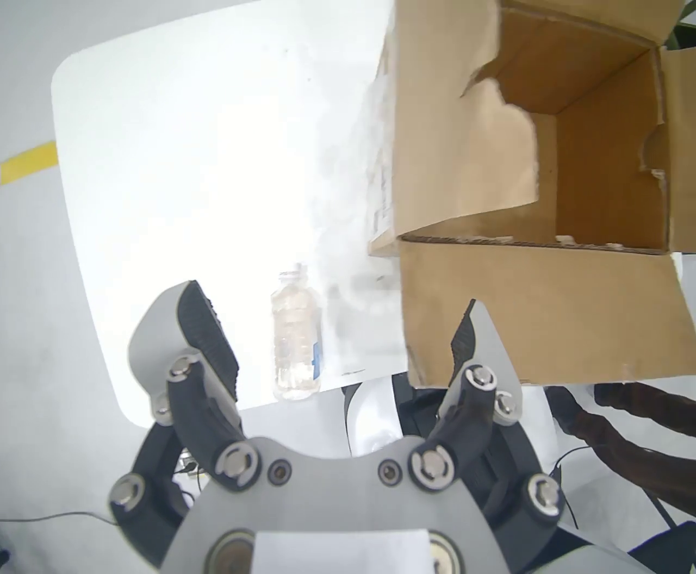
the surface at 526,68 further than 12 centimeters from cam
yes
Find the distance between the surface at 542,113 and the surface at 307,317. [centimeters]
My estimate is 46.6 centimeters.
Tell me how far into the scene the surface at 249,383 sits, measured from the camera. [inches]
I'd say 15.2 inches.
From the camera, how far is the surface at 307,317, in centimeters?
34.5 centimeters, roughly.
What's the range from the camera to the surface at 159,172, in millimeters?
364 millimeters from the camera.
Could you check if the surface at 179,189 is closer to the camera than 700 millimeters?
yes
